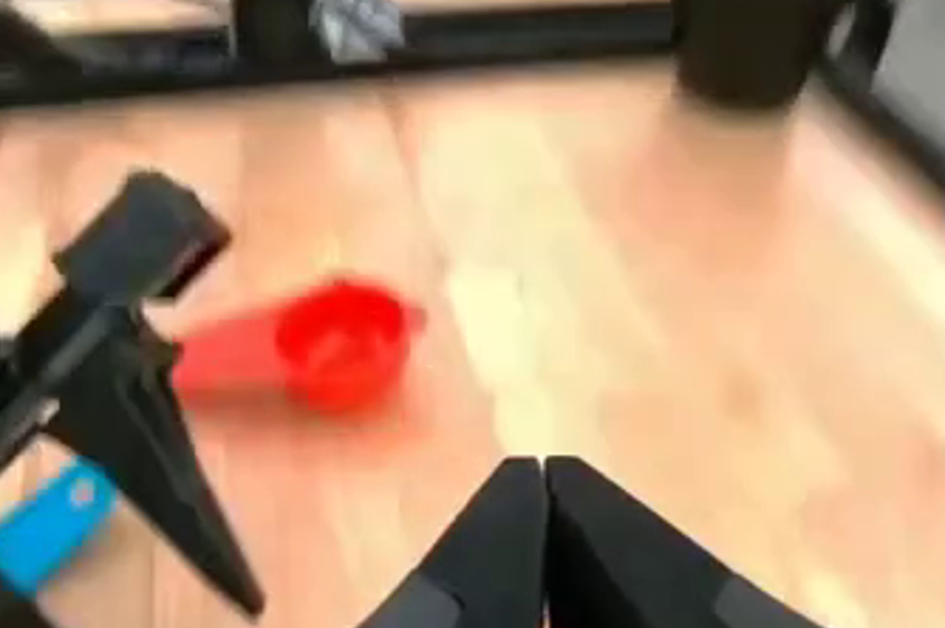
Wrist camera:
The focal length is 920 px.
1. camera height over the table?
29.0 cm
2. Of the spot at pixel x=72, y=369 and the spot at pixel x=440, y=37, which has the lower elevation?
the spot at pixel x=440, y=37
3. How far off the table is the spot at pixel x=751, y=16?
6.8 cm
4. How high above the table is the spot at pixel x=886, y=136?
0.0 cm
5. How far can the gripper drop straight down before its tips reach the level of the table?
20.2 cm
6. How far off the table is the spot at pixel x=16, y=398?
12.6 cm
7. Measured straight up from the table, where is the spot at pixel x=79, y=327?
14.0 cm
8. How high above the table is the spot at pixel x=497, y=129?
0.0 cm
